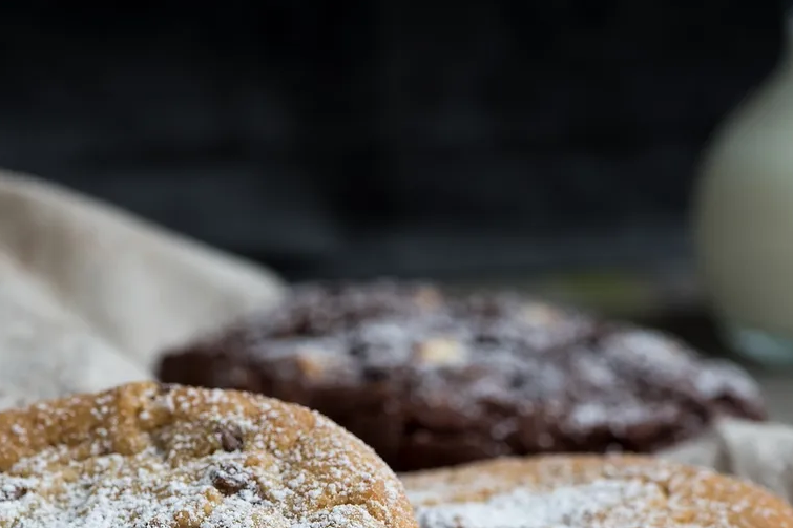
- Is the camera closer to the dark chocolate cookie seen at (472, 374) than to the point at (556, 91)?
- yep
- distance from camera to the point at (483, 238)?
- 55.2cm
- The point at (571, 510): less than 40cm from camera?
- yep
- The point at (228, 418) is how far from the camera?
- 28.7cm
